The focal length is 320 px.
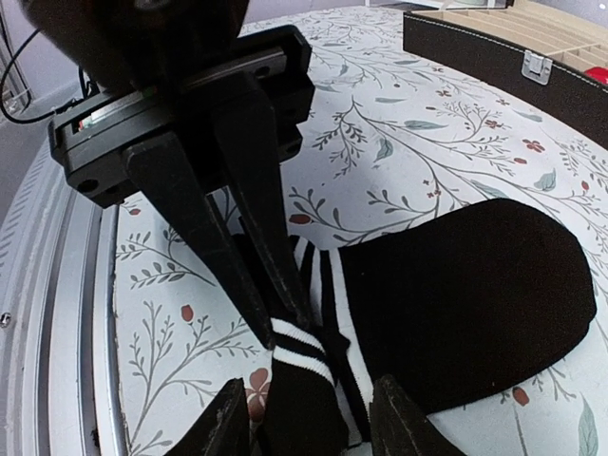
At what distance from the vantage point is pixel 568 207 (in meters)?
0.143

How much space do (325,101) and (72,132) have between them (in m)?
0.201

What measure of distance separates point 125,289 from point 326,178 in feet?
0.401

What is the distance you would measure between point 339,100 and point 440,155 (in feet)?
0.337

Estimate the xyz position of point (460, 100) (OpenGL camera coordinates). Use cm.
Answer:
(13.0, 10.5, -23.6)

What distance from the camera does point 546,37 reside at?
256mm

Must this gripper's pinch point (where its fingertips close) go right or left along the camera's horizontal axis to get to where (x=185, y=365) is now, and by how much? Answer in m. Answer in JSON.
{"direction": "left", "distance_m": 0.048}

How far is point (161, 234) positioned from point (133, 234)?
0.021 m

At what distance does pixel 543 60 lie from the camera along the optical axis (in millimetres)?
191

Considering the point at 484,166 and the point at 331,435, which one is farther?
the point at 484,166

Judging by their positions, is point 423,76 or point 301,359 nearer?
point 301,359

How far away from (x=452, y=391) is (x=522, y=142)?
184 millimetres

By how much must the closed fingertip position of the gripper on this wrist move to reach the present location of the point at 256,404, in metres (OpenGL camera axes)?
(-0.018, -0.010, -0.007)

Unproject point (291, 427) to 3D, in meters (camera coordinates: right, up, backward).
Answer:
(-0.004, -0.061, -0.085)

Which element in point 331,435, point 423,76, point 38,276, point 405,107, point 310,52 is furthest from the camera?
point 423,76

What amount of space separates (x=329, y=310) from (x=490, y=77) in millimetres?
276

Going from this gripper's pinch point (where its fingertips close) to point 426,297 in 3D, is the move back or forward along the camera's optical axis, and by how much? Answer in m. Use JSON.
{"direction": "forward", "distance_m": 0.023}

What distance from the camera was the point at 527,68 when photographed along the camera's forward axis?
0.210 meters

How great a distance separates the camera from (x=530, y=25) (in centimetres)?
30.0

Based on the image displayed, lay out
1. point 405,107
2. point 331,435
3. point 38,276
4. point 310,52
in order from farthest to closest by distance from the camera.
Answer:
1. point 405,107
2. point 38,276
3. point 310,52
4. point 331,435

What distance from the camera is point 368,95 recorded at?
25.1 centimetres

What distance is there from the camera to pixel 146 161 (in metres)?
0.085

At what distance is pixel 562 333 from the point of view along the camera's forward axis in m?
0.092

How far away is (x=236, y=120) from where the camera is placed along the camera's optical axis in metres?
0.093

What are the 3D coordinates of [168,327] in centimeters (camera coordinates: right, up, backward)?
(-5.8, -4.3, -12.5)

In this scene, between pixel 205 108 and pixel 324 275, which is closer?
pixel 205 108

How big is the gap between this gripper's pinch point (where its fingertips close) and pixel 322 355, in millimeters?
12
